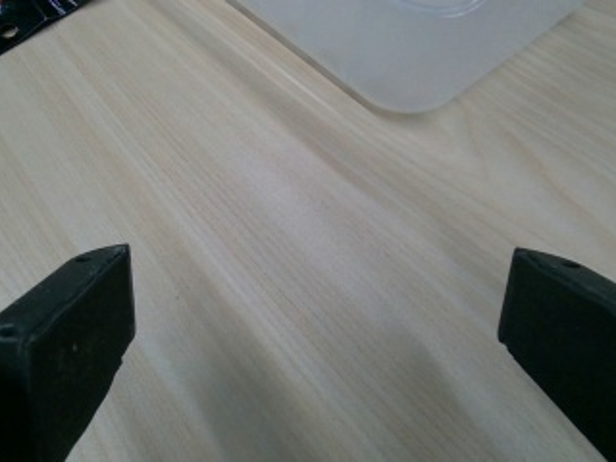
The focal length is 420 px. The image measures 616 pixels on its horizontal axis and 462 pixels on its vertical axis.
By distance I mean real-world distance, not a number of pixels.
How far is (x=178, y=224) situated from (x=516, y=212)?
117 mm

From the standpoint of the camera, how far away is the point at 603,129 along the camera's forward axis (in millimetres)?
171

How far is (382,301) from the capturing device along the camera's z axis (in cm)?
13.2

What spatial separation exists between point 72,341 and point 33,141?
0.13 metres

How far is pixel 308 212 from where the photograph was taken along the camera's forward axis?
0.481 feet

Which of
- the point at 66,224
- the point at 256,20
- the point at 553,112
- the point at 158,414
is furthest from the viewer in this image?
the point at 256,20

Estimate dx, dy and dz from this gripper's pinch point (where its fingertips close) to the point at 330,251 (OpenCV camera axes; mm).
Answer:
(7, 0, 27)

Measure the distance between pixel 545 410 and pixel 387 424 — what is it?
43mm

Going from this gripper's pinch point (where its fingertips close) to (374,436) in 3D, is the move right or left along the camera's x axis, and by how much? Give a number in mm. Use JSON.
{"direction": "right", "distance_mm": 18}

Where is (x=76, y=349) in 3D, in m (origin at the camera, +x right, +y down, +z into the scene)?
(-0.038, 0.019, 0.065)

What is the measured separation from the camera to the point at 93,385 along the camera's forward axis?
0.233 feet

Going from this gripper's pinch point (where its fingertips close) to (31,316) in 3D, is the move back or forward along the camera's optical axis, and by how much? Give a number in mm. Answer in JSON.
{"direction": "back", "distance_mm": 54}

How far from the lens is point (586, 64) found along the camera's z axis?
189mm

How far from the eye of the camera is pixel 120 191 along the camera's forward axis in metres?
0.15

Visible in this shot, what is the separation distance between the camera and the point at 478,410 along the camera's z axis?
117 millimetres

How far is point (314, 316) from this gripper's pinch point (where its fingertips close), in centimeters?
2.5

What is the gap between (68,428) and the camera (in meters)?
0.06

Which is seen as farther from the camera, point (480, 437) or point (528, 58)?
point (528, 58)

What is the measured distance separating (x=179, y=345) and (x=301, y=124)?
96mm

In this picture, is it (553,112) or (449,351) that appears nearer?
(449,351)

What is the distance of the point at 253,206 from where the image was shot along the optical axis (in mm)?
147

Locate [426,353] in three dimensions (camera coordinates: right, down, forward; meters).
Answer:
(0.034, 0.036, 0.125)

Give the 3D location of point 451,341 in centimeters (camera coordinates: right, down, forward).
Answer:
(4.2, 3.3, 12.7)

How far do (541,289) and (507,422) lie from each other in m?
0.05

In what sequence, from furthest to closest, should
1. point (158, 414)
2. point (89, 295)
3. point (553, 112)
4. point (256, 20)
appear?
point (256, 20) > point (553, 112) > point (158, 414) > point (89, 295)

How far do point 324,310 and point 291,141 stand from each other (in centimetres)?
6.9

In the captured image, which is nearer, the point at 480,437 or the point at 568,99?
the point at 480,437
